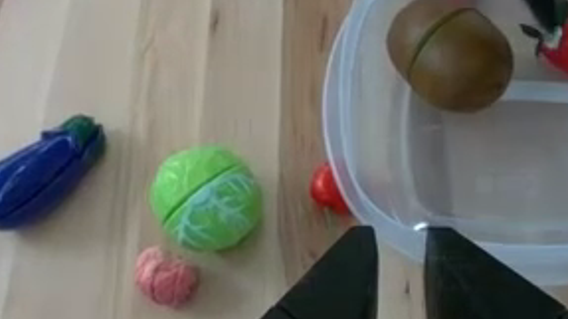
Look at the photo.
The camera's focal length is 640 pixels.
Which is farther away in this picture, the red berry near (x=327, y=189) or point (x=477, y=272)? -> the red berry near (x=327, y=189)
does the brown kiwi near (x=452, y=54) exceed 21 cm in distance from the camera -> yes
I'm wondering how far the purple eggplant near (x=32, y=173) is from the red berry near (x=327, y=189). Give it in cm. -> 14.6 cm
